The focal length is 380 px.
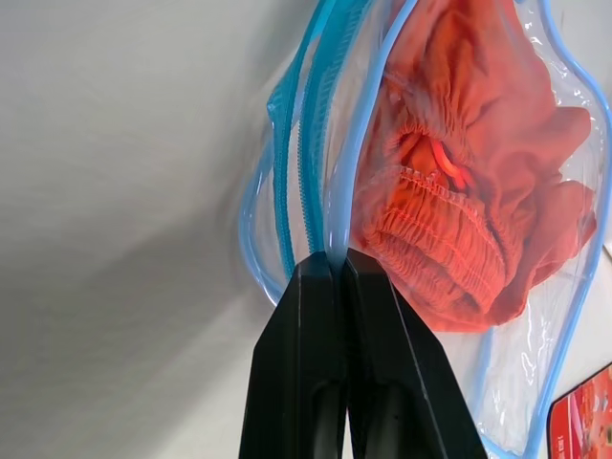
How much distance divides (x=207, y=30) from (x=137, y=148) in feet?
0.18

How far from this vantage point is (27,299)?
0.10 meters

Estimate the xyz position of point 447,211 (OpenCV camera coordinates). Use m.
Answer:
(0.056, -0.006, 0.145)

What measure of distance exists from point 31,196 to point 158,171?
0.04m

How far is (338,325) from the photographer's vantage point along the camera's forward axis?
6.5cm

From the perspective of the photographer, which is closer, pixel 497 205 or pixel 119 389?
pixel 119 389

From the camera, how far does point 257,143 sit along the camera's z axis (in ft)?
0.47

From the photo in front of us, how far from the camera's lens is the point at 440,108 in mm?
149

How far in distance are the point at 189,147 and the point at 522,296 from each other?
0.16 meters

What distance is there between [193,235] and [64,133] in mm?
47

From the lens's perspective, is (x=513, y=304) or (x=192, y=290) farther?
(x=513, y=304)

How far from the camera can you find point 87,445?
100 mm

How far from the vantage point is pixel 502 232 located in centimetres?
16.3

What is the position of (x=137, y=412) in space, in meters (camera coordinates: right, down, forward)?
(-0.048, 0.054, 0.108)

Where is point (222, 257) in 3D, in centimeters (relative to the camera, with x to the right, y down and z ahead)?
(-2.7, 1.0, 12.9)

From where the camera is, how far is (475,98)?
159 mm

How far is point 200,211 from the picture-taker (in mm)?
126

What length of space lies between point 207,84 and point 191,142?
2.4 centimetres

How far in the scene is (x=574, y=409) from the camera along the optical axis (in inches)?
11.17

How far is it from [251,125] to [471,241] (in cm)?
9.9
